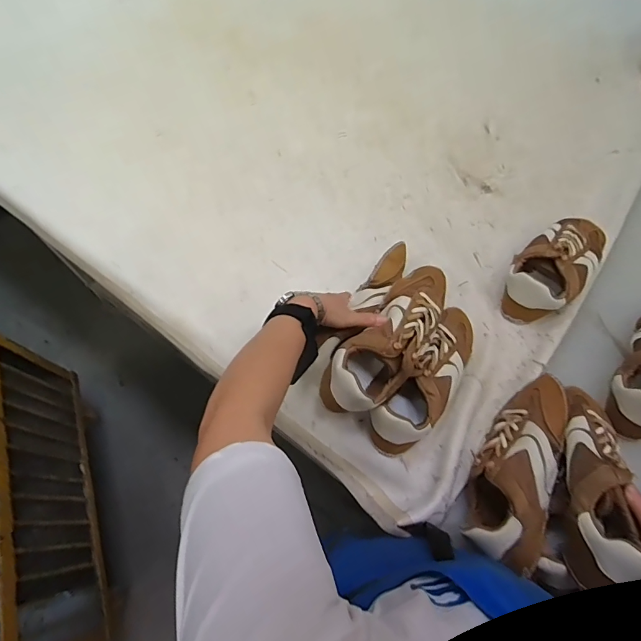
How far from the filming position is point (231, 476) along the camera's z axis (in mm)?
269

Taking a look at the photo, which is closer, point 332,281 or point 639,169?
point 332,281

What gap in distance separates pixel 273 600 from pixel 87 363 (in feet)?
5.003

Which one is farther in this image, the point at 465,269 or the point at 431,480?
the point at 465,269

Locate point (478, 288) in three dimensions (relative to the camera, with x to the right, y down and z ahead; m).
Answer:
(0.261, -0.053, 0.701)

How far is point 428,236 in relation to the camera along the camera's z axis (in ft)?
2.424

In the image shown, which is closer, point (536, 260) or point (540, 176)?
point (536, 260)

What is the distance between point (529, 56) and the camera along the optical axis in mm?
943

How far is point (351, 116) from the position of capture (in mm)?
882

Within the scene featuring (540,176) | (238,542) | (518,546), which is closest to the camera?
(238,542)

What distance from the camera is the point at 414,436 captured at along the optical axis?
0.544 metres

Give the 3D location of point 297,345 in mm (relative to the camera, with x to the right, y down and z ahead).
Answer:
(-25, 28, 464)

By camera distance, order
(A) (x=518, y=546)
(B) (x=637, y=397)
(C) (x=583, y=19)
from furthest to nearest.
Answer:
(C) (x=583, y=19) > (B) (x=637, y=397) > (A) (x=518, y=546)

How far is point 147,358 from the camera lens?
152.4 cm

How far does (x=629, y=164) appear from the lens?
81.1 cm

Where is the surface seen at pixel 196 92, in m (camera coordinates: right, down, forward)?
(-0.264, -0.486, 0.903)

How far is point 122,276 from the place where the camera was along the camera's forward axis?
2.337 ft

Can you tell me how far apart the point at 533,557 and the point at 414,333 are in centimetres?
28.5

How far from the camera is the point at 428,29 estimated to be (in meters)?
0.990

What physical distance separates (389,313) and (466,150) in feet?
1.523

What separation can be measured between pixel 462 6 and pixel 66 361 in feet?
5.293

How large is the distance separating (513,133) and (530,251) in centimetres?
32.5

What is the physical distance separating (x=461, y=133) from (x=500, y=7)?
1.498 ft
